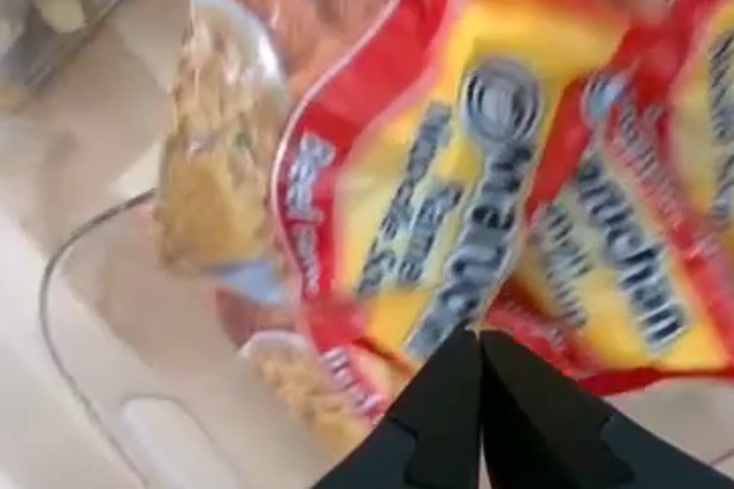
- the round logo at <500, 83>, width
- 1.8 centimetres
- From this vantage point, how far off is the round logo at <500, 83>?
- 14.6 centimetres
